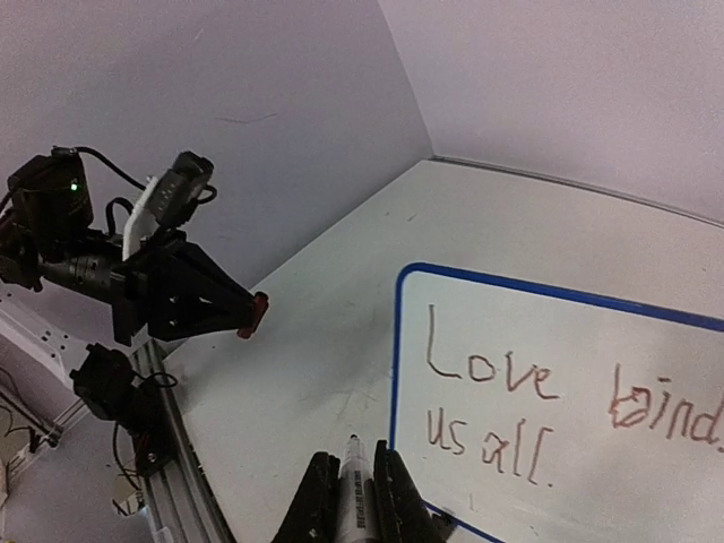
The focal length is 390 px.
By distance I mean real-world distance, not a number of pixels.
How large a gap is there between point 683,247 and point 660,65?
9.81 inches

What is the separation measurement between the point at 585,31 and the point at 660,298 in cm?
38.6

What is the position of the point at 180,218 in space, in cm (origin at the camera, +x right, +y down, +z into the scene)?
(-13.0, -4.0, 27.2)

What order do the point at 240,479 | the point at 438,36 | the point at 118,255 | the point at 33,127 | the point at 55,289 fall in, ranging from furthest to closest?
the point at 438,36 > the point at 55,289 > the point at 33,127 > the point at 240,479 > the point at 118,255

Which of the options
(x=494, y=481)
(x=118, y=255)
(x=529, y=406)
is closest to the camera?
(x=529, y=406)

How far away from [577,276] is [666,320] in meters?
0.32

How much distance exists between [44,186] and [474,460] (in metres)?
0.37

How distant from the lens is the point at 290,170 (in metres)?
0.73

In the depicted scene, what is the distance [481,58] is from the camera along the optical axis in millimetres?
614

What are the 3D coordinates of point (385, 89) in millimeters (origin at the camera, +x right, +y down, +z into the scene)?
(70, -399, 788)

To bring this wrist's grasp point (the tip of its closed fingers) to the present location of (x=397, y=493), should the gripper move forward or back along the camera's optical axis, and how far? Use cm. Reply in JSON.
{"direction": "back", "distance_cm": 2.5}

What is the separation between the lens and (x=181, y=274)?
0.27m

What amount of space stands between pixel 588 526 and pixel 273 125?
73.0 cm

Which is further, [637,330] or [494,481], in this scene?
[494,481]

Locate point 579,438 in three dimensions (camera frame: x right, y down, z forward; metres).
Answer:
(0.135, 0.099, 0.192)

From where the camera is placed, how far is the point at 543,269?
474 mm

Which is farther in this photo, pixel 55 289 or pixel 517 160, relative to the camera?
pixel 517 160

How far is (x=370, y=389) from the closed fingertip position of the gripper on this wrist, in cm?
36.4

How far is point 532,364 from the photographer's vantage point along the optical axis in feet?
0.70

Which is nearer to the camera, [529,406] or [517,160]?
[529,406]

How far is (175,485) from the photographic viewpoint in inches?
16.63

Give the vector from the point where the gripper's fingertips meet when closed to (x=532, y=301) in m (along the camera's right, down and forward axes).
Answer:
(0.100, -0.034, 0.114)

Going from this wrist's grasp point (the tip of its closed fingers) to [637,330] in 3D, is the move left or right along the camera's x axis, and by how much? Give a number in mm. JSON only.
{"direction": "right", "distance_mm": 144}

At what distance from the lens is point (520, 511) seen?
226 millimetres

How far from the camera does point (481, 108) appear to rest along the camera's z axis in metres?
0.70

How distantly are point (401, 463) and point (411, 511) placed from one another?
0.78 inches

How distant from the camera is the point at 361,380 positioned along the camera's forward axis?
0.46 metres
